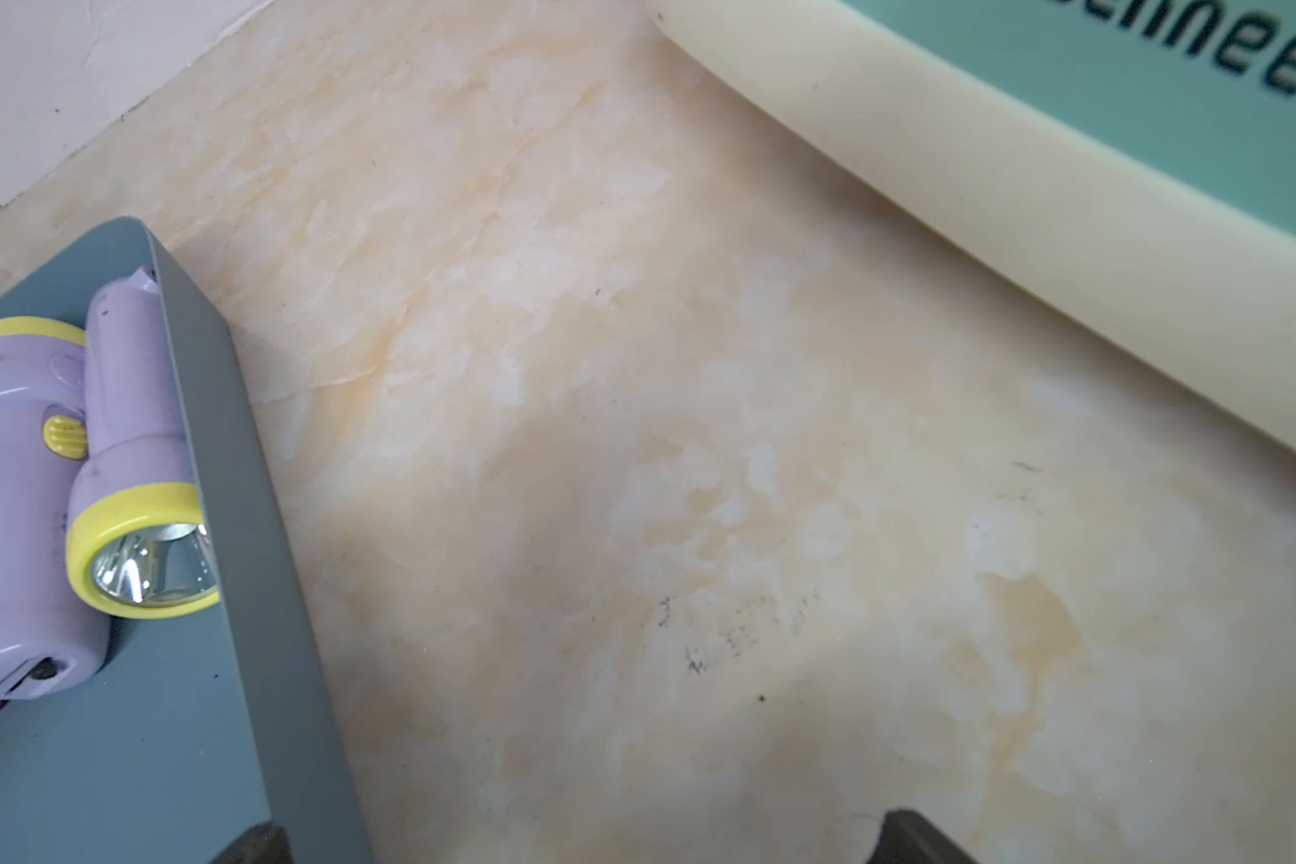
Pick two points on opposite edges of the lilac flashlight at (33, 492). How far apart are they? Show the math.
Real size ≈ 12.4 cm
Edge pixels: (23, 698), (42, 319)
Size in pixels = √((42 - 23)² + (698 - 319)²) = 379 px
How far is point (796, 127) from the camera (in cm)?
16.0
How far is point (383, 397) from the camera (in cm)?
21.4
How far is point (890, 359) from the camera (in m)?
0.164
